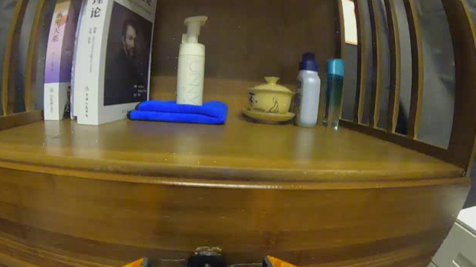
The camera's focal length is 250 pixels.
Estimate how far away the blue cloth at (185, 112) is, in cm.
35.3
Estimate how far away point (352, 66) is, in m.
0.41
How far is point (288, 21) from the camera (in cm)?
43.2
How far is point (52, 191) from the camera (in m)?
0.15
